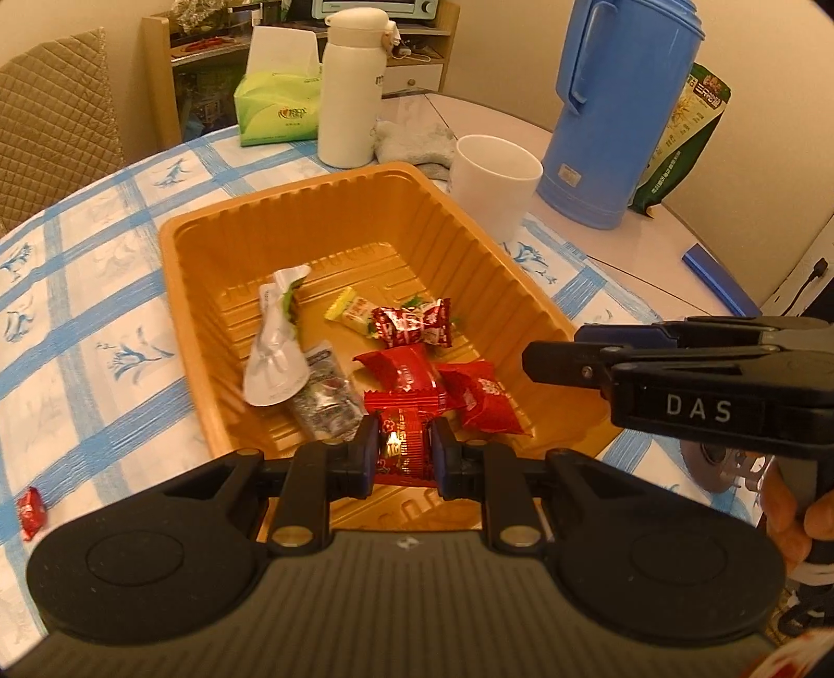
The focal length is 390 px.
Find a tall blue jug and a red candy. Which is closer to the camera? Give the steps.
Tall blue jug: at (629, 52), depth ≈ 27.2 cm
Red candy: at (473, 387), depth ≈ 23.5 cm
Comparison: 23.5 < 27.2
Closer: red candy
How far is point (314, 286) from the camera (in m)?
0.30
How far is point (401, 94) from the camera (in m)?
0.62
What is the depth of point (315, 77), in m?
0.40
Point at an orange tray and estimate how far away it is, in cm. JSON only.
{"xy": [380, 231], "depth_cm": 33.7}
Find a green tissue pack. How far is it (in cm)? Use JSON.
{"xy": [276, 107], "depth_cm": 39.9}
